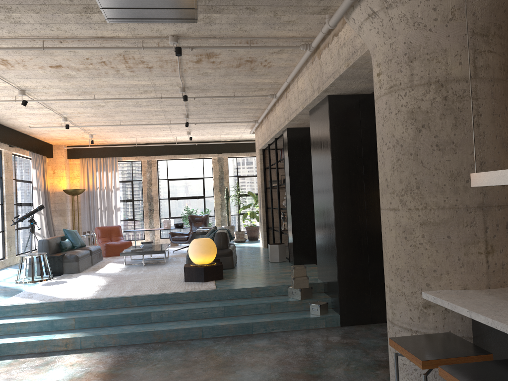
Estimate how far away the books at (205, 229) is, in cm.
1026.8
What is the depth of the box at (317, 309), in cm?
582.4
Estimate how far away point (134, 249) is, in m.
9.312
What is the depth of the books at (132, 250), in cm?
931.6
